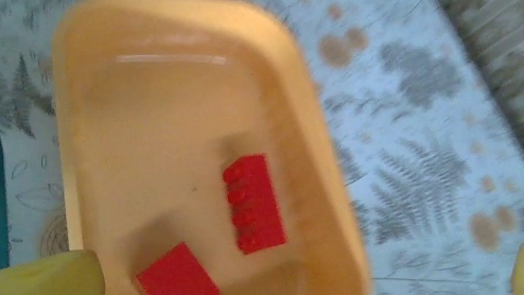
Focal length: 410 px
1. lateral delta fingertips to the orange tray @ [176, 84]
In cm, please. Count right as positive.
-9.7
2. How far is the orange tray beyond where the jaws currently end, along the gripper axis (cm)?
22.7
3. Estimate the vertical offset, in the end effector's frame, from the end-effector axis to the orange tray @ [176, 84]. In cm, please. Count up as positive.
-4.5
